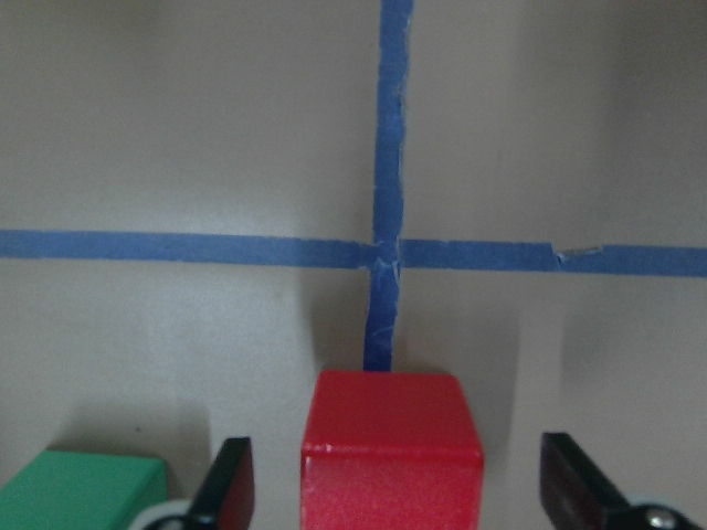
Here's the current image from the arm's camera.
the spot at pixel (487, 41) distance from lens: 0.156 m
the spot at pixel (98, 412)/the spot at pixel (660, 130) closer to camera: the spot at pixel (660, 130)
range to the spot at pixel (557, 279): 0.172 m
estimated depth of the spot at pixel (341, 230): 0.171 m
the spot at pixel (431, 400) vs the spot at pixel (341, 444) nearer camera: the spot at pixel (341, 444)
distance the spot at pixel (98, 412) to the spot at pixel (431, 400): 0.124 m
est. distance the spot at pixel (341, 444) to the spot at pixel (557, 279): 0.090 m
